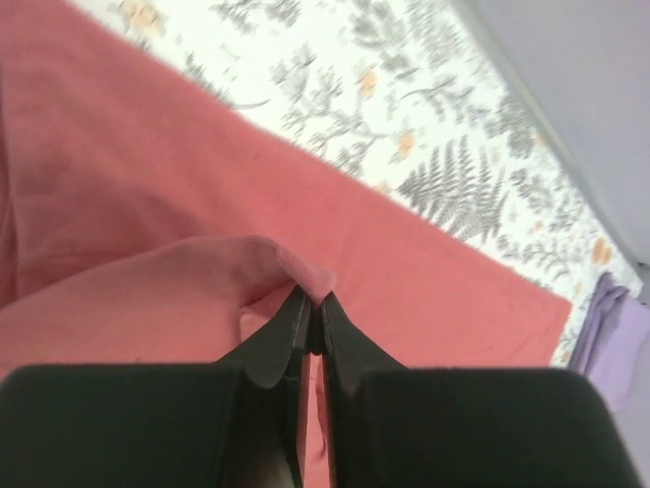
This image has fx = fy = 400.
Question: How far apart, point to point, are the point at (x=137, y=26) and the point at (x=293, y=329)? In mm, please. Number only.
Answer: 175

Question: So is the point at (x=137, y=26) further from the camera than 400 mm, would you say? Return a boolean.
Answer: False

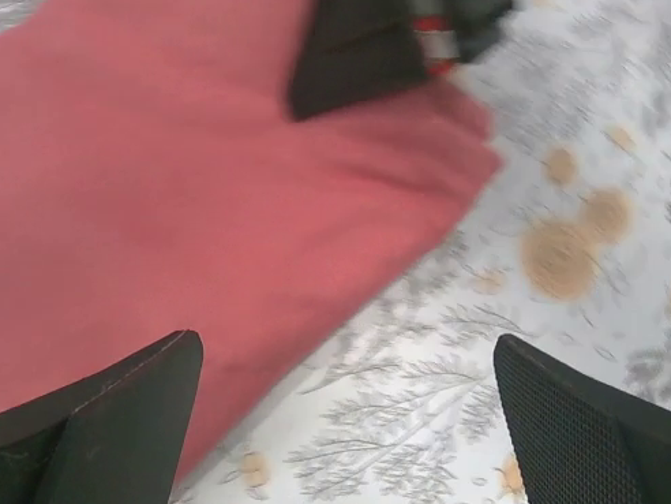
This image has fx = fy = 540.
Question: How far apart, point to point, are the point at (x=94, y=313) and the point at (x=295, y=320)? In mm, please. Number only.
Answer: 89

Question: So is the point at (x=59, y=290) further from the camera than 150 mm, would you say? Return a boolean.
Answer: True

